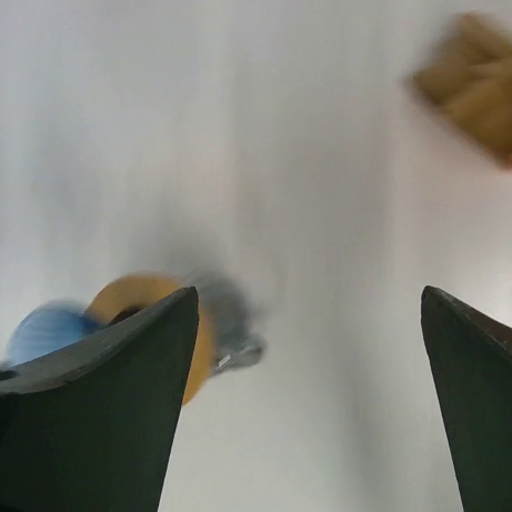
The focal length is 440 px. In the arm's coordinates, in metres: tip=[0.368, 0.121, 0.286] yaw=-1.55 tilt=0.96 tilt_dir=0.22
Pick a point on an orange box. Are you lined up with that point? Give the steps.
Orange box: pixel (488, 84)
Spot straight below the gripper: (390, 278)
Error right in the image ≈ 0.077 m
Error up in the image ≈ 0.128 m
Image right, in the arm's axes = (cos(yaw), sin(yaw)) = (cos(-1.55), sin(-1.55)) = (0.021, -1.000)
Image up, in the arm's axes = (-sin(yaw), cos(yaw)) = (1.000, 0.021)
Move = error right * image right + error up * image up = 0.077 * (0.021, -1.000) + 0.128 * (1.000, 0.021) = (0.130, -0.074) m
Goal = tip + move = (0.368, 0.121) + (0.130, -0.074) = (0.498, 0.047) m
Length of the move = sqrt(0.130^2 + (-0.074)^2) = 0.150 m
Lined up (within 0.02 m)? 0.150 >= 0.02, so no
